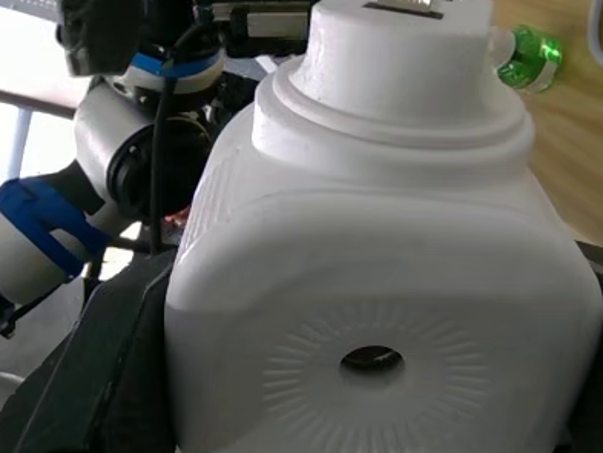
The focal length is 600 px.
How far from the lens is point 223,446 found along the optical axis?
0.087m

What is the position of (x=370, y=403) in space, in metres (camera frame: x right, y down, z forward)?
(0.010, 0.025, 0.085)

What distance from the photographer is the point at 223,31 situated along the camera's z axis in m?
0.209

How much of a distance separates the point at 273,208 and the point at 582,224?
1.275ft

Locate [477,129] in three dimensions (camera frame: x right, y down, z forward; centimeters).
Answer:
(2.1, -1.2, 7.1)

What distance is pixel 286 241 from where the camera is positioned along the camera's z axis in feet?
0.221

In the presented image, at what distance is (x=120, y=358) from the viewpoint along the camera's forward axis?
6.9cm

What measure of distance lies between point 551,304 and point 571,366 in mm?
12

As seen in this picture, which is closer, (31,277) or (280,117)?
(280,117)

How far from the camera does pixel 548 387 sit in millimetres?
80

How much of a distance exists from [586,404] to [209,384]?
52 mm

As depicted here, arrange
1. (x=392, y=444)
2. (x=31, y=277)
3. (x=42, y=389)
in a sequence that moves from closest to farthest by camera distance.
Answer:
(x=42, y=389) < (x=392, y=444) < (x=31, y=277)

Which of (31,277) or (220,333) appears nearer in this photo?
(220,333)

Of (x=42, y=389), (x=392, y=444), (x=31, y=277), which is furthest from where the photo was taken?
(x=31, y=277)

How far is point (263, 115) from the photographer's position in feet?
0.258

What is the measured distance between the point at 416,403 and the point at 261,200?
0.124ft

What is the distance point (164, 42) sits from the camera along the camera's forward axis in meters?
0.292

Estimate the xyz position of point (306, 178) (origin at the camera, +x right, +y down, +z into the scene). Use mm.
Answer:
(0, -6, 72)

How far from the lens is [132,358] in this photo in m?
0.071

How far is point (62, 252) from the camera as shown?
0.330m

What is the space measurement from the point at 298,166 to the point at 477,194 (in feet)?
0.072

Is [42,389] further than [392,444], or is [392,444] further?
[392,444]

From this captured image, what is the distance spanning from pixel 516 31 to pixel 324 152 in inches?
16.97
